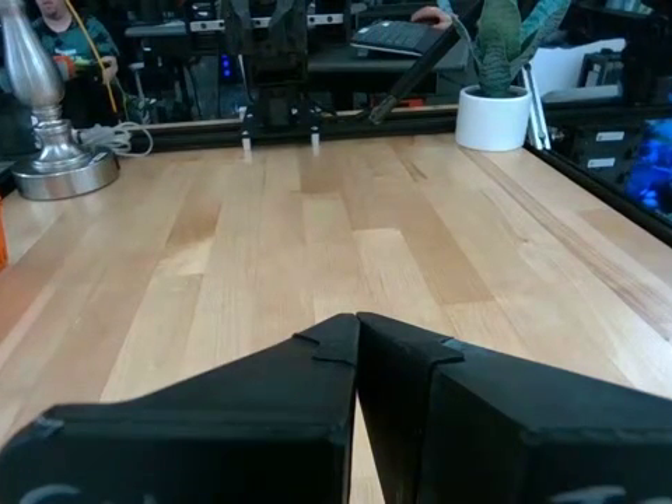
Operator: Depth reading at the spot at pixel column 597, row 136? (Unit: mm)
Robot: 838 millimeters
Operator: If I'm looking through this camera, how far away is the spot at pixel column 382, row 360? (Unit: mm)
Robot: 84 millimeters
Operator: What's nearer the camera in this picture, the spot at pixel column 385, row 67 or the spot at pixel column 503, row 268?
Robot: the spot at pixel column 503, row 268
Operator: Check whether the spot at pixel column 233, row 130 lies at a greater depth than the spot at pixel column 209, row 366. Reply YES or NO.
Robot: YES
Operator: Checking: how far is the spot at pixel column 553, row 171 from my camera right now? (Unit: mm)
Robot: 637 millimeters
Operator: Using depth, how far is the spot at pixel column 233, row 130 from the spot at pixel column 209, row 366? (Unit: mm)
Robot: 539 millimeters
